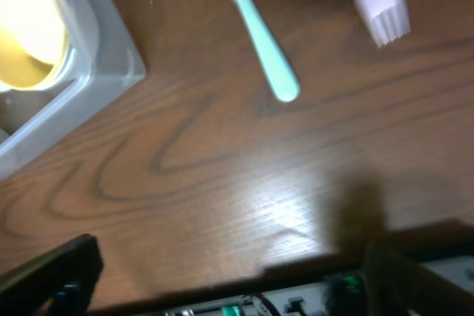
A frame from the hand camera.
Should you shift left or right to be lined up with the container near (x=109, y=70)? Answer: left
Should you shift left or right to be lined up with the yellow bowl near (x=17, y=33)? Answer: left
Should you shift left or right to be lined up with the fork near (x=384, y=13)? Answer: right
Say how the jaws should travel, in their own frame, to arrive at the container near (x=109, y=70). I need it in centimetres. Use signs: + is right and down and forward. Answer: [-10.1, -3.8, 17.5]
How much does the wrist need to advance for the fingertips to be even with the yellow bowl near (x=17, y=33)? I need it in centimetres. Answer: 24.4
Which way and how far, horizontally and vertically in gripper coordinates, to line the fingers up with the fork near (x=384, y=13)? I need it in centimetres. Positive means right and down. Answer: [11.9, -8.1]
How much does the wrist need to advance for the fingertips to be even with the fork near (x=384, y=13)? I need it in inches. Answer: 6.8
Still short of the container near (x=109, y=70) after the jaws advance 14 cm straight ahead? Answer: yes
